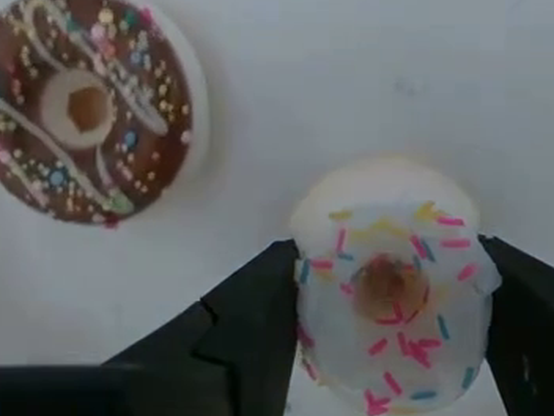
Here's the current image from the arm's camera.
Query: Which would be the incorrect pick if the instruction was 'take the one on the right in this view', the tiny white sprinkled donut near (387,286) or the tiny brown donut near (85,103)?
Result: the tiny brown donut
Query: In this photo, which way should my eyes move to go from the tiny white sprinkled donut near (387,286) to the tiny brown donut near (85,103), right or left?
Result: left
